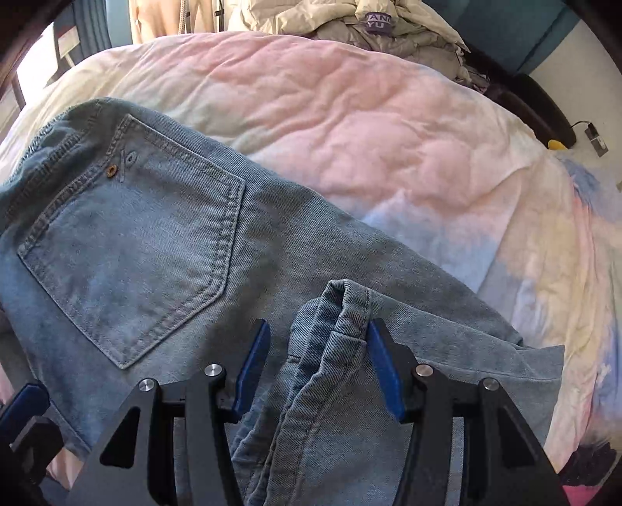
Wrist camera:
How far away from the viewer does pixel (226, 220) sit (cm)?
It's 13.1 centimetres away.
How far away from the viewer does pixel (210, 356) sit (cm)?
It's 10.7 centimetres away.
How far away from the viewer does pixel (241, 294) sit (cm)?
It's 12.4 centimetres away.
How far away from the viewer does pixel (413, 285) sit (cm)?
It's 15.3 centimetres away.
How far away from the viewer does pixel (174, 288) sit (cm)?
It's 11.1 centimetres away.
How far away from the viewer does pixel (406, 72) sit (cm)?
It's 24.1 centimetres away.
